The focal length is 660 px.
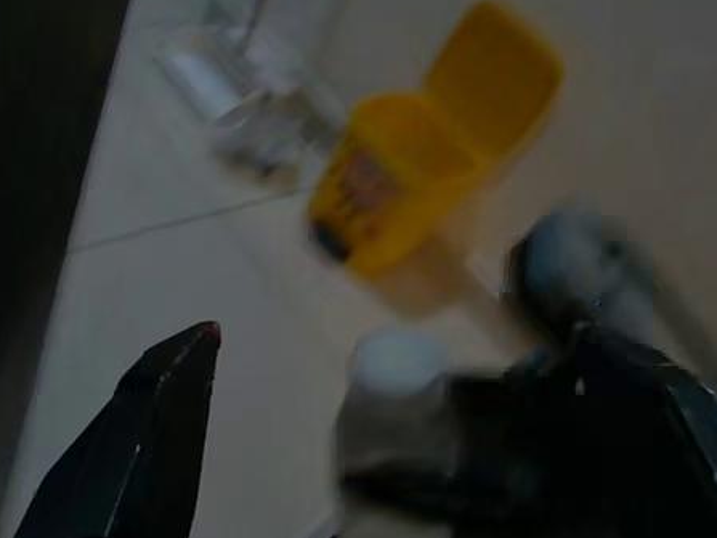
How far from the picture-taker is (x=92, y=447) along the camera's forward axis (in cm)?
7.7

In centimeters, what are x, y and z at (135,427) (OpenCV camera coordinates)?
(-2.8, 2.0, 7.9)

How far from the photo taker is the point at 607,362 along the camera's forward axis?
98mm

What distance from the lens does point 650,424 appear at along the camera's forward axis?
8.6cm

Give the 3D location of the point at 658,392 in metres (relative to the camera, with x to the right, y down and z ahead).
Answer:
(0.040, 0.016, 0.086)

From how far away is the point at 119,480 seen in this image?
0.236 ft

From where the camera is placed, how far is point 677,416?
8.2 cm

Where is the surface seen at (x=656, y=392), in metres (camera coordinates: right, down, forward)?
(0.040, 0.016, 0.086)

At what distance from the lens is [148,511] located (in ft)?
0.249

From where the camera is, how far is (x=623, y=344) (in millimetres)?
100

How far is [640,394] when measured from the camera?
0.088 meters

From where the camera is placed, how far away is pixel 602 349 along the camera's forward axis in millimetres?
100
